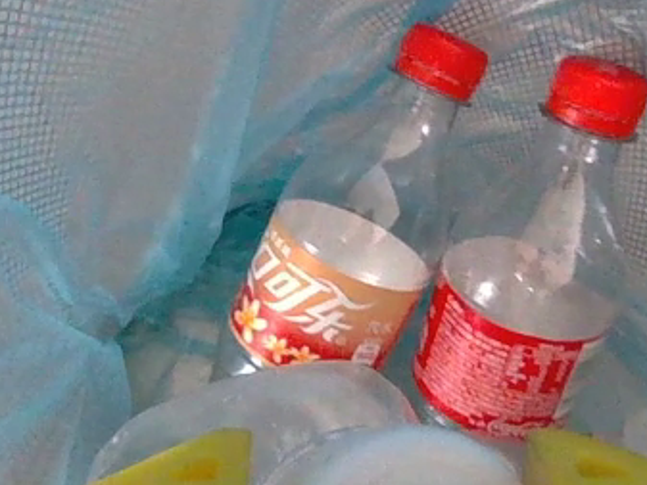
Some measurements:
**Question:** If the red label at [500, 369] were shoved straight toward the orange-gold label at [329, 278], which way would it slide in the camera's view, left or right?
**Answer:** left

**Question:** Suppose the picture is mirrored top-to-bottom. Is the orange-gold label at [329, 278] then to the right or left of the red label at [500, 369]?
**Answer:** left

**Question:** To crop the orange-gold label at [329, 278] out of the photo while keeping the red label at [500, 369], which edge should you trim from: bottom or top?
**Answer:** top

